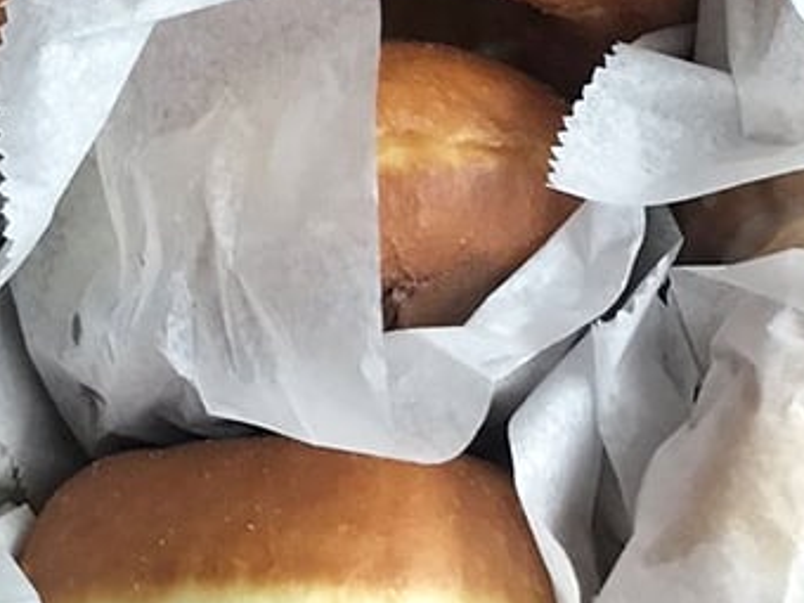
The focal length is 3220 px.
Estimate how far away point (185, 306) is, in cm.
51.6
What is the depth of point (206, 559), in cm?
48.8
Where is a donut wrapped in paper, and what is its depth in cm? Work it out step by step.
Position in the image: (230, 204)
Endpoints: (8, 5), (476, 431)
Size in pixels = √((476 − 8)² + (431 − 5)²) = 633 px
True size ≈ 10.0 cm
Depth = focal length × true size / size in pixels = 3220 × 10.0 / 633 = 50.9 cm
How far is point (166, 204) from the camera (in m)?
0.514
